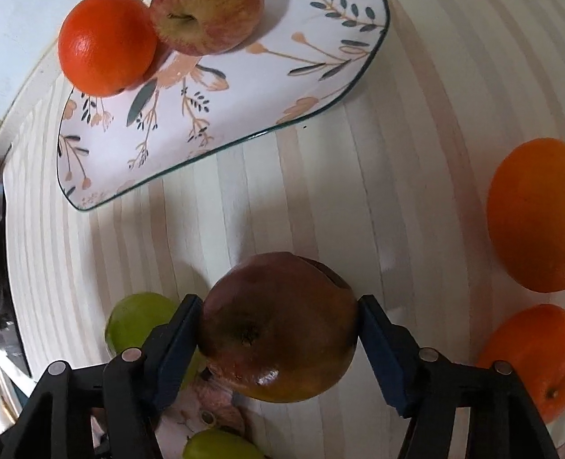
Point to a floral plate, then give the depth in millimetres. [236, 71], 146 mm
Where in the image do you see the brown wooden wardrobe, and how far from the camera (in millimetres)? This image doesn't seem to have a brown wooden wardrobe in it.
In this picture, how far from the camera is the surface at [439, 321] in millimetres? about 117 mm
